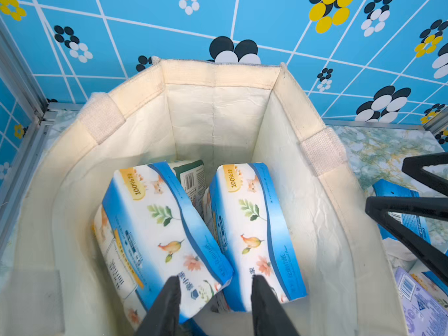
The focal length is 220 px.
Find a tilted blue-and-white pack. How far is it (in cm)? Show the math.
Location: (159, 229)
Edge pixels: (110, 182), (194, 315)
Apparent size = √((194 - 110)² + (315 - 182)²) = 157 px
Real size ≈ 12.8 cm
Distance from the camera = focal length × real size / apparent size = 220 × 12.8 / 157 = 17.9 cm
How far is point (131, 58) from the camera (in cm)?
49.4
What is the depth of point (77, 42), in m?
0.455
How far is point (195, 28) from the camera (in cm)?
45.7
